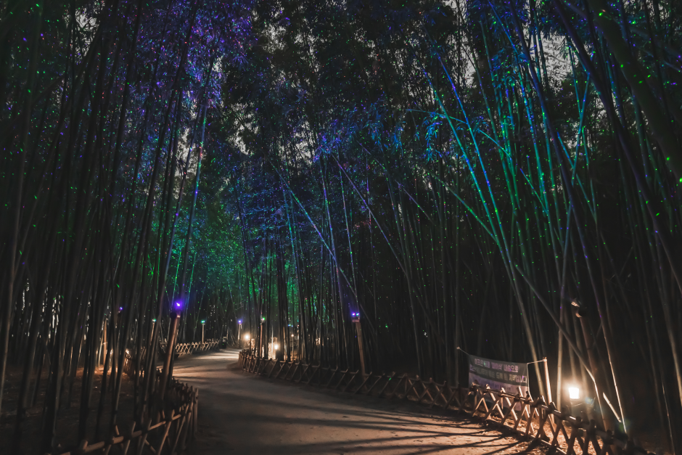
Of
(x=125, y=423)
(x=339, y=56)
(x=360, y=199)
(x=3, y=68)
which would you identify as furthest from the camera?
(x=360, y=199)

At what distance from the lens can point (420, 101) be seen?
5.43m

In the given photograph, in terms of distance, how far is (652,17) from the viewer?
3.53m

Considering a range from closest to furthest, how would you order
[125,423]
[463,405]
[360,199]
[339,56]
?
[125,423] → [463,405] → [339,56] → [360,199]

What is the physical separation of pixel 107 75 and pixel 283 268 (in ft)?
17.9

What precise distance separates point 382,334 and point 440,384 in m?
3.04

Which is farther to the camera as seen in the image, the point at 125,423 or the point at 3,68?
the point at 125,423

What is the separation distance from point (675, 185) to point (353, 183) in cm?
416

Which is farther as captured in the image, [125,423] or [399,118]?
[399,118]

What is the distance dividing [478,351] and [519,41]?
374 centimetres

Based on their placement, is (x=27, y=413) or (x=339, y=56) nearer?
(x=27, y=413)

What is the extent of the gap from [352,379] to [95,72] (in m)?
5.49

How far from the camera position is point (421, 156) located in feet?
17.1

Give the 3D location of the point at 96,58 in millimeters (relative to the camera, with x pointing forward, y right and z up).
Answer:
(3305, -1972, 1366)

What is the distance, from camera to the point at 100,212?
3027 millimetres

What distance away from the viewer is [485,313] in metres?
5.32

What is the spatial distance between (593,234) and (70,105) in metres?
4.38

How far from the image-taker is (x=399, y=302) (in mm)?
7660

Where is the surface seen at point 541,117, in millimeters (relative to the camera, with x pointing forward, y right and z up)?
(4379, 2148, 1173)

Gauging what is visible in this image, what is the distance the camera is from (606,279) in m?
3.36

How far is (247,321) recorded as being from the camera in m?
19.8

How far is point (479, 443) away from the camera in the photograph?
3.70 metres

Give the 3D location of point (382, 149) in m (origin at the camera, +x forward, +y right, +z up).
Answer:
(5.61, 0.57, 1.06)
